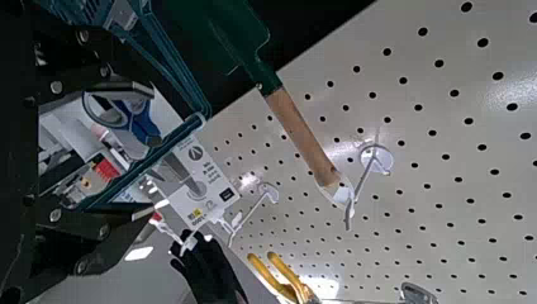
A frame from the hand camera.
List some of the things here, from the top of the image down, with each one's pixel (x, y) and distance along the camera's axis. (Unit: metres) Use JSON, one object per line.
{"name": "teal wire basket", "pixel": [134, 23], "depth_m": 0.248}
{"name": "green garden trowel", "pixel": [229, 33], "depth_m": 0.188}
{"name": "white metal pegboard hook", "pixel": [374, 157], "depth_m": 0.284}
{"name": "white metal pegboard hook", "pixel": [267, 190], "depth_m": 0.399}
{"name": "white product tag", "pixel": [215, 193], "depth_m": 0.328}
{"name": "white metal pegboard hook", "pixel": [157, 219], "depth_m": 0.398}
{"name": "black glove", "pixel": [212, 279], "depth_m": 0.453}

